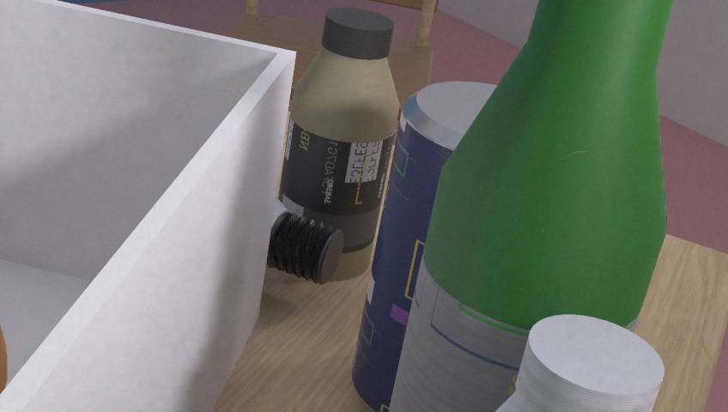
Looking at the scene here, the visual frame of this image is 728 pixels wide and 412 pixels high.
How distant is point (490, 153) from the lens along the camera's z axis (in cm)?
26.4

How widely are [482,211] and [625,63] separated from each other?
0.158ft

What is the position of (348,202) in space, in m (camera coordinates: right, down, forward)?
(-0.007, -0.002, 0.480)

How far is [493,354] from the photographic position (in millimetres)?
272

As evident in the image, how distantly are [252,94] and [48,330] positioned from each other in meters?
0.137

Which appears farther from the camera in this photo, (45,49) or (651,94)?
(45,49)

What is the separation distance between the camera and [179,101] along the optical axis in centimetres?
41.8

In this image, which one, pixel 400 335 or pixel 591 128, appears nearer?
pixel 591 128

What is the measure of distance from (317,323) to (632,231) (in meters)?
0.226

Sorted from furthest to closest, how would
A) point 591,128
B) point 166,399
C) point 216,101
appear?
point 216,101, point 166,399, point 591,128

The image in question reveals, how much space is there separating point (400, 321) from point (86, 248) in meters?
0.147

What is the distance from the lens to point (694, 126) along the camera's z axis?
3554mm

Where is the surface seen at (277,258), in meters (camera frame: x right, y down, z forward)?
(-0.037, 0.022, 0.459)

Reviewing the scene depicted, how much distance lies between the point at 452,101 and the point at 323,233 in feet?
0.334

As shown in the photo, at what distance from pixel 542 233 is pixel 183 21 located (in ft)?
11.659

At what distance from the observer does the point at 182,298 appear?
312 mm

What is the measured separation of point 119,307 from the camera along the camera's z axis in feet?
0.822

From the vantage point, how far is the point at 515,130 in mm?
259

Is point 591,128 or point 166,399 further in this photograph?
point 166,399

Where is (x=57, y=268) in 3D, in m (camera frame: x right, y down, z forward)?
(-0.130, 0.026, 0.460)

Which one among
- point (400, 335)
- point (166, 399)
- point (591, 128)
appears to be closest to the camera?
point (591, 128)

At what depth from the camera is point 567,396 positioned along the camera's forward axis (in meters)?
0.227

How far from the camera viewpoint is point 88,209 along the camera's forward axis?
44.5cm
